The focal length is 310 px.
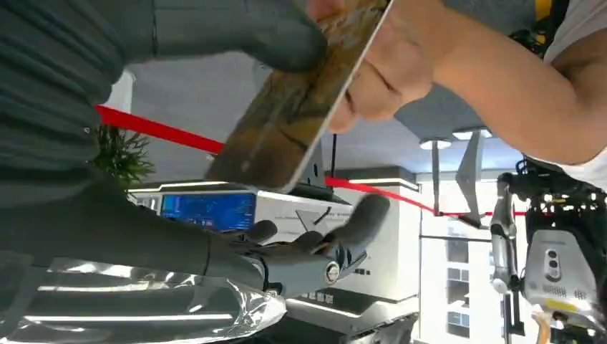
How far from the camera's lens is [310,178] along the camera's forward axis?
1080 mm

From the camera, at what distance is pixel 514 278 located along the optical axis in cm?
157.0

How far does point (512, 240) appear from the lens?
161.0cm

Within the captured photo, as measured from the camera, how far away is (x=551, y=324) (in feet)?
4.326

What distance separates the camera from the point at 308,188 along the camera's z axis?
1.049 m
